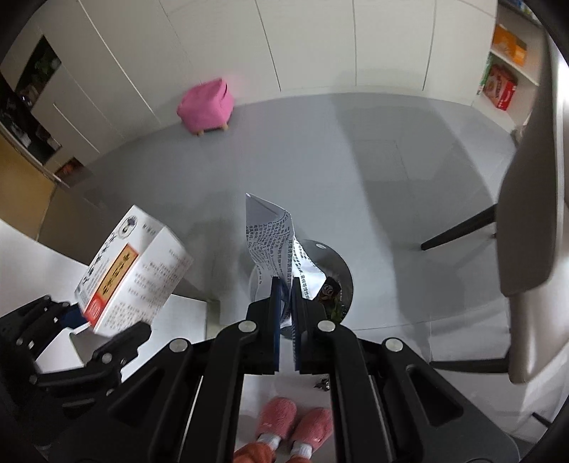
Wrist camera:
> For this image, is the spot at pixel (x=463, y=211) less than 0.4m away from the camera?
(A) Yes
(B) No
(B)
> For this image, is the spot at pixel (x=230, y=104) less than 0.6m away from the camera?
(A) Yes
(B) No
(B)
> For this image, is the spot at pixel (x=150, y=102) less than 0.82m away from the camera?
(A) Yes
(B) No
(B)
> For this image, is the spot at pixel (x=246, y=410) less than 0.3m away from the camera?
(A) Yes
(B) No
(B)
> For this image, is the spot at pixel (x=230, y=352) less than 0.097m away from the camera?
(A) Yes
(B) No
(A)
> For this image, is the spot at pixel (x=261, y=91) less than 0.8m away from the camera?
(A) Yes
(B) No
(B)
